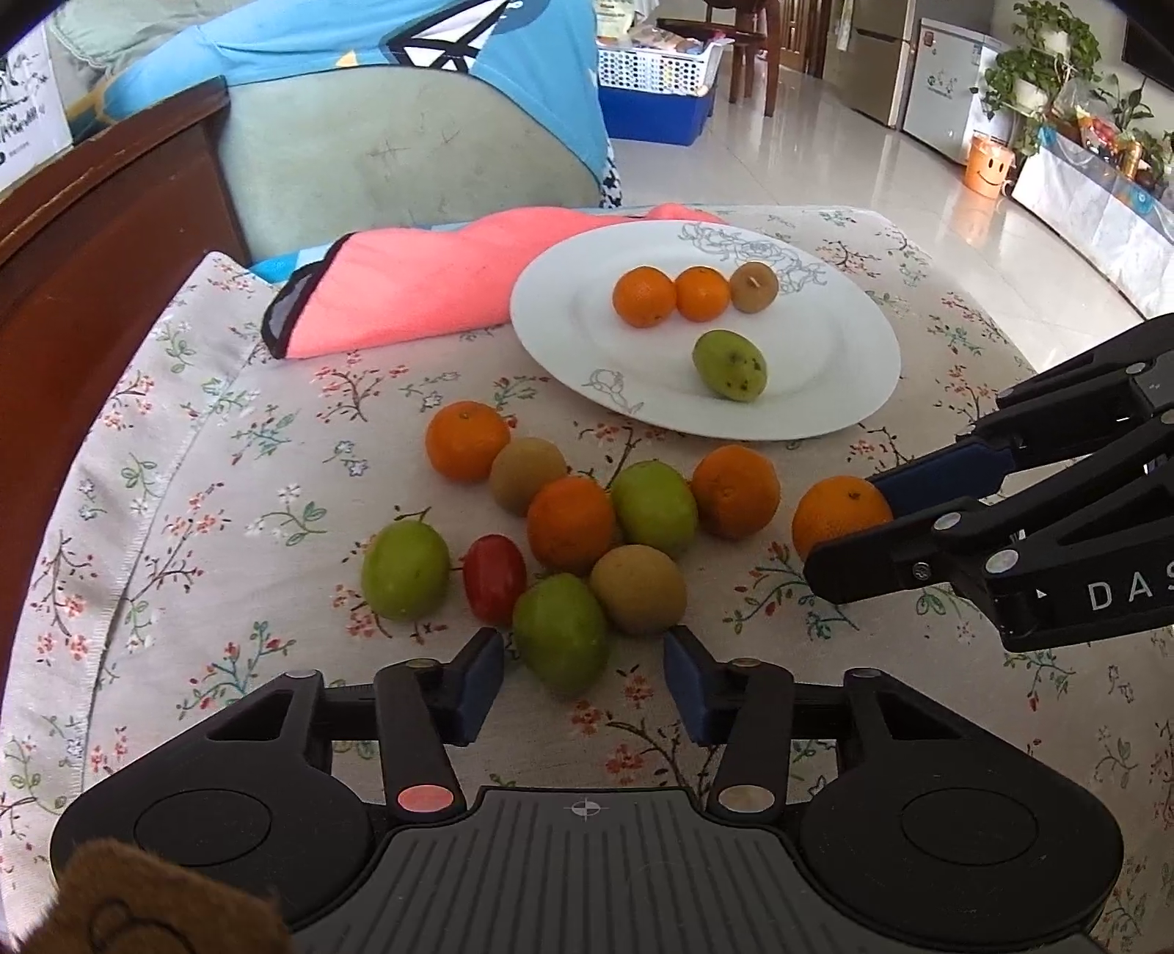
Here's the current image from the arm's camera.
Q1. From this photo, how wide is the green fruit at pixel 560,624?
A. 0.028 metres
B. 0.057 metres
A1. A. 0.028 metres

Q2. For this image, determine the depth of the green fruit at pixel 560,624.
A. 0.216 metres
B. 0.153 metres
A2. B. 0.153 metres

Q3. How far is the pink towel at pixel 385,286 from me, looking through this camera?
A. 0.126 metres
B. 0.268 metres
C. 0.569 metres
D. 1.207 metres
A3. B. 0.268 metres

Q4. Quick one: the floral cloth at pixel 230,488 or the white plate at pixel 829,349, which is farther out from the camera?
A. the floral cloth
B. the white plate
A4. B. the white plate

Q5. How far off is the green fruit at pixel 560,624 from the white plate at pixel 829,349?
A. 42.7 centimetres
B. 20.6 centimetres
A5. B. 20.6 centimetres

